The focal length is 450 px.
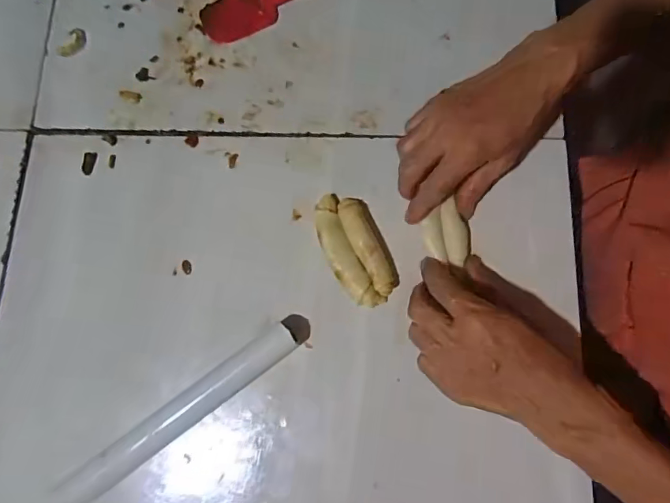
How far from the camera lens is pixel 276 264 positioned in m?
0.514

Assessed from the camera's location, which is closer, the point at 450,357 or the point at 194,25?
the point at 450,357

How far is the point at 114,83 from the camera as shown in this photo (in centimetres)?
43.9

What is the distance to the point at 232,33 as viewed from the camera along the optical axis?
1.442 ft

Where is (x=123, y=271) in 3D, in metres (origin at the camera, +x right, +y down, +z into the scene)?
(-0.210, 0.019, 0.484)

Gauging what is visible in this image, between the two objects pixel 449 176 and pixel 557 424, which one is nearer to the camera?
pixel 557 424

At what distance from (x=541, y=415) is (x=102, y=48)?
0.497 metres

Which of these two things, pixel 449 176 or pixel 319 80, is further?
pixel 319 80

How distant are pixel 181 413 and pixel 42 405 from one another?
131 mm

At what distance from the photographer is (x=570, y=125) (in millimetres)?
387

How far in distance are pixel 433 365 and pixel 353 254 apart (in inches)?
4.35

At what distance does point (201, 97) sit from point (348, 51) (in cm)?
14.8

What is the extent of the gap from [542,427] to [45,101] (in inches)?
19.73

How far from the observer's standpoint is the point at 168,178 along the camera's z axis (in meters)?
0.496

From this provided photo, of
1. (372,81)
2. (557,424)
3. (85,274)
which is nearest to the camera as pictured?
(557,424)

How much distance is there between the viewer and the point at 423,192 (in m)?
0.360

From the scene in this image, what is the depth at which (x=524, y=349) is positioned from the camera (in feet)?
0.995

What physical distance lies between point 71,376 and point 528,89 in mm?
457

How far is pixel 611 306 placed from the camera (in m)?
0.382

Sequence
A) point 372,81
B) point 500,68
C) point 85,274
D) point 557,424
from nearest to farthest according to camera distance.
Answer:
1. point 557,424
2. point 500,68
3. point 372,81
4. point 85,274

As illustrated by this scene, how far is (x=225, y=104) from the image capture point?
1.418ft

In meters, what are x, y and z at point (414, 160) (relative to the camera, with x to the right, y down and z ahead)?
(0.065, -0.074, 0.358)

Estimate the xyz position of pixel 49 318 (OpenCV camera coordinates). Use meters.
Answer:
(-0.258, 0.059, 0.449)
